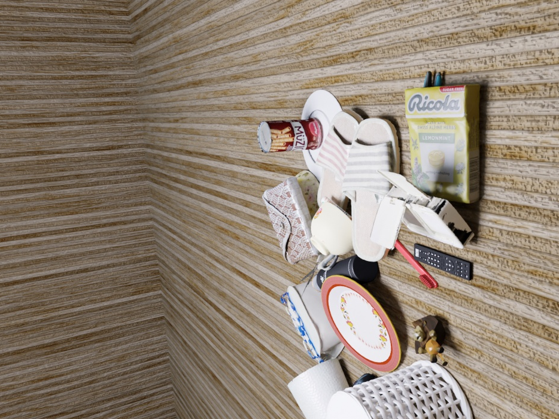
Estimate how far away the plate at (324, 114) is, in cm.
121.7
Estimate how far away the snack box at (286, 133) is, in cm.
118.9
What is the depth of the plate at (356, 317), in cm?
113.4
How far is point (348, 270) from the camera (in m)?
1.161
